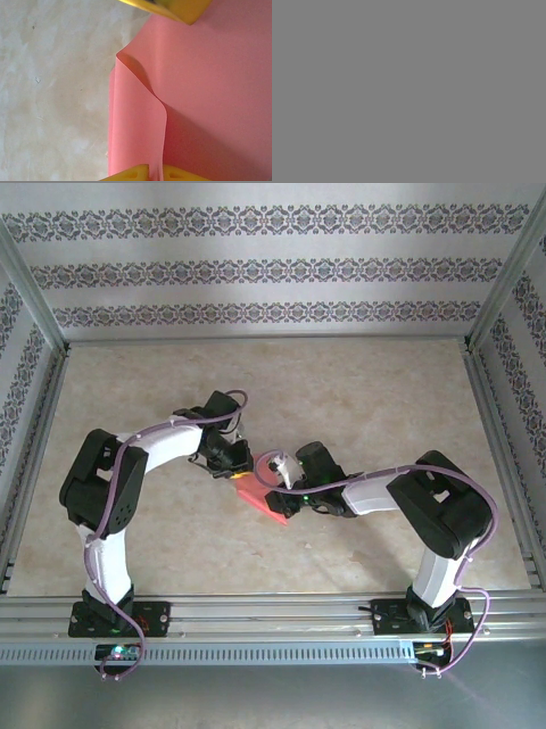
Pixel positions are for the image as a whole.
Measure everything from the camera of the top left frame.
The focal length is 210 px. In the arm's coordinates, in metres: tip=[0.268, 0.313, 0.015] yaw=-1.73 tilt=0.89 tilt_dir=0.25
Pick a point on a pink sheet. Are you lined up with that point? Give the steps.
Pink sheet: at (238, 84)
Going straight down, the gripper lands at: (159, 175)
Error right in the image: about 0.041 m
Error up in the image: about 0.038 m
Image right, in the arm's axes = (cos(yaw), sin(yaw)) = (cos(-1.73), sin(-1.73)) = (-0.159, -0.987)
Image up, in the arm's axes = (-sin(yaw), cos(yaw)) = (0.987, -0.159)
Move = error right * image right + error up * image up = 0.041 * (-0.159, -0.987) + 0.038 * (0.987, -0.159) = (0.031, -0.047) m
New position = tip + move = (0.268, 0.313) + (0.031, -0.047) = (0.299, 0.266) m
Distance to move = sqrt(0.031^2 + (-0.047)^2) = 0.056 m
Lined up (within 0.02 m)? 0.056 >= 0.02, so no
